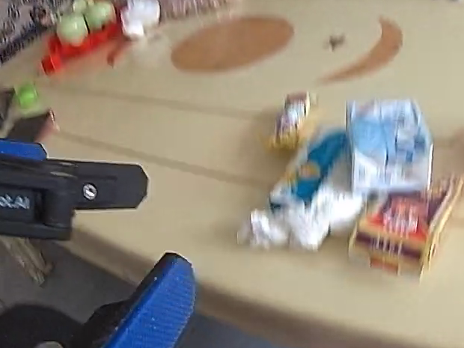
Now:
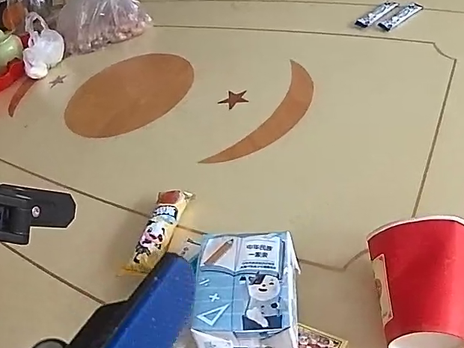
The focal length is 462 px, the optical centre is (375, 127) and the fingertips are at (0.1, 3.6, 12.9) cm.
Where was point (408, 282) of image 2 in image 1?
out of view
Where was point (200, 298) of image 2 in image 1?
[357, 135]
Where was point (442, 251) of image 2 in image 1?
out of view
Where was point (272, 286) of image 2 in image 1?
[412, 126]
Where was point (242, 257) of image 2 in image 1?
[383, 113]
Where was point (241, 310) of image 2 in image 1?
[391, 141]
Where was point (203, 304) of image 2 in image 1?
[361, 137]
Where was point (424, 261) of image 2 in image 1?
out of view
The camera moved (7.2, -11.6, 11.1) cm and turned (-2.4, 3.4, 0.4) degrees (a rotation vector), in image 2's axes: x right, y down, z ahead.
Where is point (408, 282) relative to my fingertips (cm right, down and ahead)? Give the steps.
In image 1: out of view, so can't triangulate
Depth by eye ≈ 28.2 cm
Right of the camera ≈ 2.1 cm
Down from the camera ≈ 9.9 cm
From the fingertips = (right, down, depth) - fingertips = (2.1, 9.9, 28.2) - (0.1, 3.6, 12.9) = (2.0, 6.3, 15.3) cm
Would closing now pinch that exact spot? no
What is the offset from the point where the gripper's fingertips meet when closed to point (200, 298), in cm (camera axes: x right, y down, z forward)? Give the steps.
In image 1: (357, 135)
Lens distortion: too large to triangulate
Depth by eye ≈ 25.8 cm
Right of the camera ≈ -10.9 cm
Down from the camera ≈ 10.7 cm
From the fingertips = (right, down, depth) - fingertips = (-10.9, 10.7, 25.8) - (0.1, 3.6, 12.9) = (-11.0, 7.1, 12.9) cm
Would closing now pinch that exact spot? no
